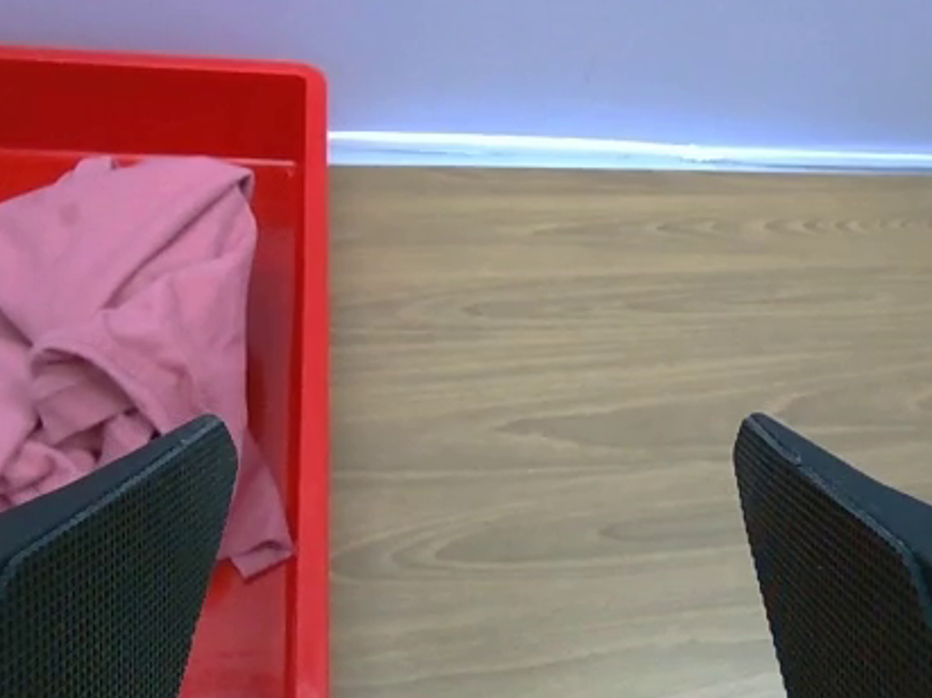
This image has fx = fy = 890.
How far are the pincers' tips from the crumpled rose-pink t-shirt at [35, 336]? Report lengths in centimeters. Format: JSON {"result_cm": 34.0}
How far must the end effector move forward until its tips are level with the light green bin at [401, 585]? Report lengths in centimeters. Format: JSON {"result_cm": null}
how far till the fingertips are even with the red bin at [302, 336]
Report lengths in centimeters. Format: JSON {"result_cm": 21.0}
